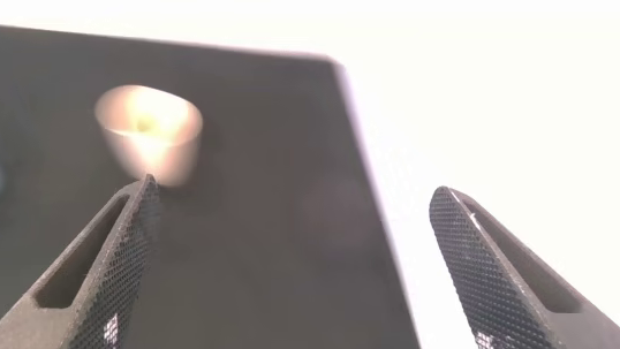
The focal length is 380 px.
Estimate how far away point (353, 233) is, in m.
0.499
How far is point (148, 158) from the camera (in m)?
0.435
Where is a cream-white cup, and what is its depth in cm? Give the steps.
Position in the image: (149, 120)
Opposite edges: (135, 176), (156, 90)
Size in pixels = sqrt((156 - 135)^2 + (176 - 90)^2) = 89 px
Actual size ≈ 10.8 cm
Depth = focal length * actual size / size in pixels = 380 * 10.8 / 89 = 46.1 cm
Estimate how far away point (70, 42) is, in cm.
60.5
